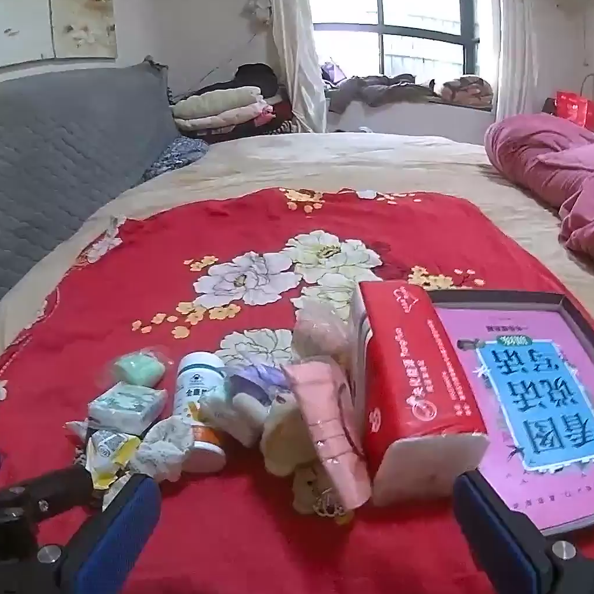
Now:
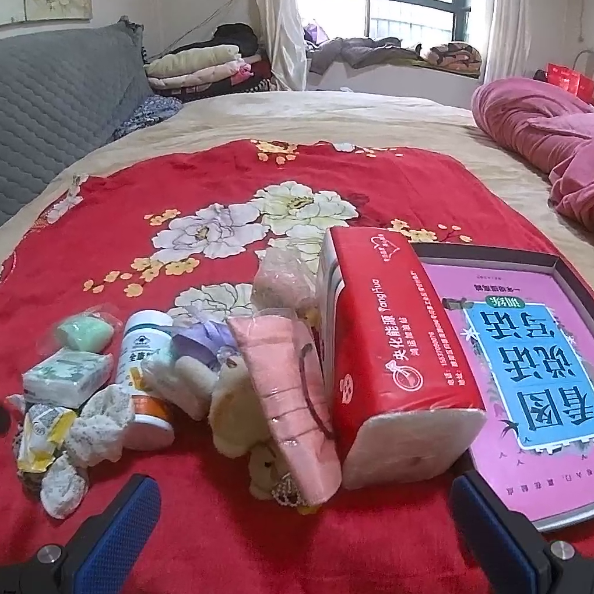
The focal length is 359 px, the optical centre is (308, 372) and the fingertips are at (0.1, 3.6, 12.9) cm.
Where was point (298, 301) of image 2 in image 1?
[333, 347]
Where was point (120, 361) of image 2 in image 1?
[176, 395]
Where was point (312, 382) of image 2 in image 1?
[348, 414]
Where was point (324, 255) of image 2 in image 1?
[354, 307]
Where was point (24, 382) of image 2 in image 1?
[90, 410]
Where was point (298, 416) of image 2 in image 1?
[337, 441]
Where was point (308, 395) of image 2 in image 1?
[344, 425]
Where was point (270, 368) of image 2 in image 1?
[316, 403]
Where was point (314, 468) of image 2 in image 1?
[350, 482]
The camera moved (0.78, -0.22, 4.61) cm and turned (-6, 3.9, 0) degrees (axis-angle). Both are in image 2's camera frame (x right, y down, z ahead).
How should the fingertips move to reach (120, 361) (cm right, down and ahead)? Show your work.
In image 1: (176, 395)
Lens distortion: too large to triangulate
Depth ≈ 25.0 cm
Right of the camera ≈ -14.5 cm
Down from the camera ≈ -0.9 cm
From the fingertips = (right, down, depth) − fingertips = (-14.5, -0.9, 25.0) − (0.1, 3.6, 12.9) = (-14.6, -4.5, 12.1) cm
If I closed now, would that point be between the fingertips? no
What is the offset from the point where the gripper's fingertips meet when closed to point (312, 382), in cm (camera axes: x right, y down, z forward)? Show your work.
In image 1: (348, 414)
Lens distortion: small
Corrected for the turn = (348, 414) rotated by (6, -3.9, 0) degrees = (323, 376)
Shift in x = 323 − 312 = 11 px
Pixels from centre = 323 − 308 = 15 px
Depth = (focal length × move right − pixels from centre × move ahead) ÷ shift = (359 × 0.78 − 15 × 4.61) ÷ 11 = (280.02 − 69.15) ÷ 11 = 210.87 ÷ 11 = 19.2 cm
Right of the camera = (x − centre x) × depth ÷ focal length = (312 − 308) × 19.2 ÷ 359 = 0.2 cm
Down from the camera = (y − centre y) × depth ÷ focal length = (382 − 372) × 19.2 ÷ 359 = 0.5 cm
From the fingertips = (right, down, depth) − fingertips = (0.2, 0.5, 19.2) − (0.1, 3.6, 12.9) = (0.1, -3.1, 6.3) cm
If I closed now, would that point be between the fingertips? no
